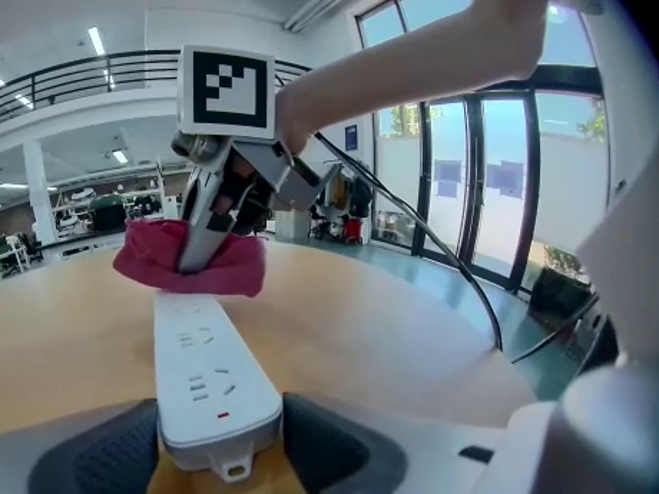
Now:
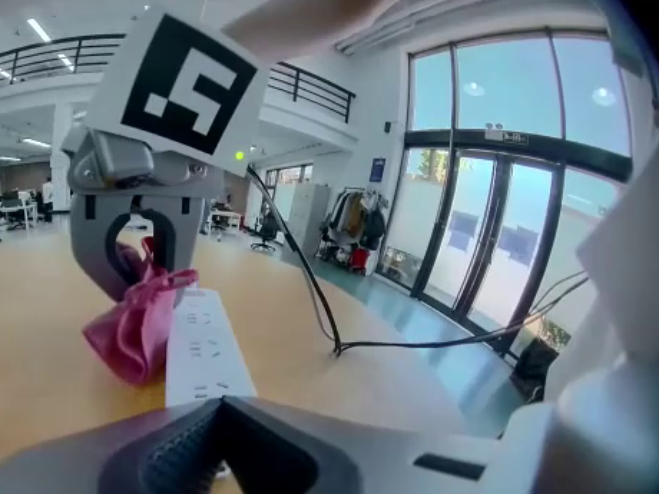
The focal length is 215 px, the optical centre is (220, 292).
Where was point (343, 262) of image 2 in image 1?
[337, 236]
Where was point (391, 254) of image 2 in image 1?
[383, 217]
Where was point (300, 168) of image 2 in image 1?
hidden
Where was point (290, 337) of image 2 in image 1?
[297, 319]
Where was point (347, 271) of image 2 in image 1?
[343, 244]
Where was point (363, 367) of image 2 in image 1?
[383, 334]
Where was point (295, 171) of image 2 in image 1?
hidden
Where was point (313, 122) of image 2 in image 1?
hidden
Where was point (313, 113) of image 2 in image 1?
hidden
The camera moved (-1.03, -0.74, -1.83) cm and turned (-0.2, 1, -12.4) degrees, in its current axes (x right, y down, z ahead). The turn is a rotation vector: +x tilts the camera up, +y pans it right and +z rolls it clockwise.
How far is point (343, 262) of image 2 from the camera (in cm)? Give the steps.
Match in image 1: (337, 236)
Lens distortion: too large to triangulate
Depth by eye: about 389.5 cm
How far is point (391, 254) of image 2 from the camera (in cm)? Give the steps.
Match in image 1: (383, 217)
Lens distortion: too large to triangulate
Depth by eye: about 327.7 cm
